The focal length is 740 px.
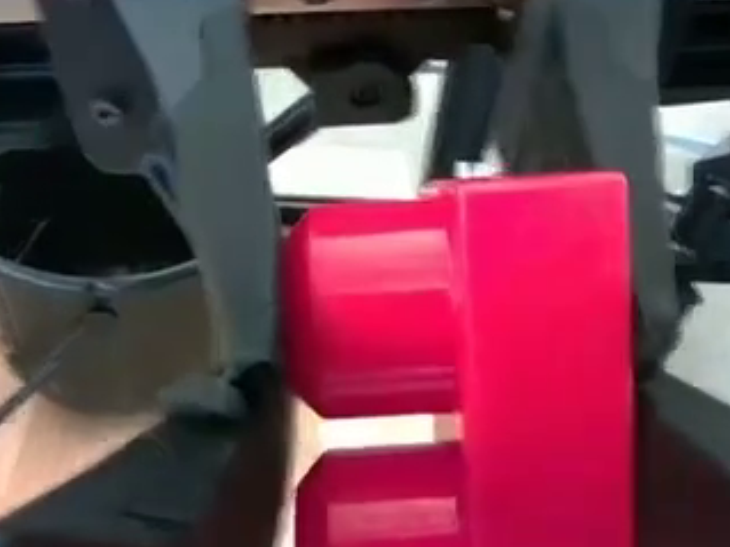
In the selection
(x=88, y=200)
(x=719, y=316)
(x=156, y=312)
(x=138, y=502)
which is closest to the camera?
(x=138, y=502)

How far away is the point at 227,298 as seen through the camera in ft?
0.28

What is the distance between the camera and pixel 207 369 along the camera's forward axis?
0.44 meters

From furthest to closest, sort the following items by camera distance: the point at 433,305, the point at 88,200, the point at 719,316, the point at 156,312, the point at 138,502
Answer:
the point at 719,316 > the point at 88,200 > the point at 156,312 > the point at 433,305 > the point at 138,502

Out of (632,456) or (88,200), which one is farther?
(88,200)

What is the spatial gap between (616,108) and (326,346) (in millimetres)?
50

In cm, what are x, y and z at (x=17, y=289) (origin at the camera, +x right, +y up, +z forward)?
(-17.1, -0.8, 36.4)

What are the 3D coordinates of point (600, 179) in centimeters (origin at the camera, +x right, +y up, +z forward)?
(2.5, 1.0, 7.9)

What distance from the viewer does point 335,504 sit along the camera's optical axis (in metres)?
0.09

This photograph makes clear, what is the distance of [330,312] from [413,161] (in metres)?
0.67

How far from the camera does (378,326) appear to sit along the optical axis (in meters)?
0.08

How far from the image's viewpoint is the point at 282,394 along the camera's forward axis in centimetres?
9.1

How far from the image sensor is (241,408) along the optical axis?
0.267 ft

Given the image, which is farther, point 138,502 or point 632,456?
point 632,456

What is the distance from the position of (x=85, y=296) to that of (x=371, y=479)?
29.8cm

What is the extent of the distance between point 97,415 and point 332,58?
0.36 m

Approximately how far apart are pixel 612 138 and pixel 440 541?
0.06 m

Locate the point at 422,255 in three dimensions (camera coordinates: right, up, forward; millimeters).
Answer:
(6, 2, 83)

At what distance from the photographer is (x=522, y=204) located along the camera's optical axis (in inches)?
3.11

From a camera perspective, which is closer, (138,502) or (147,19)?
(138,502)

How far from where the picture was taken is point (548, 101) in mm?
114

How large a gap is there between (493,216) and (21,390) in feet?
1.38

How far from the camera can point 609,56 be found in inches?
4.01
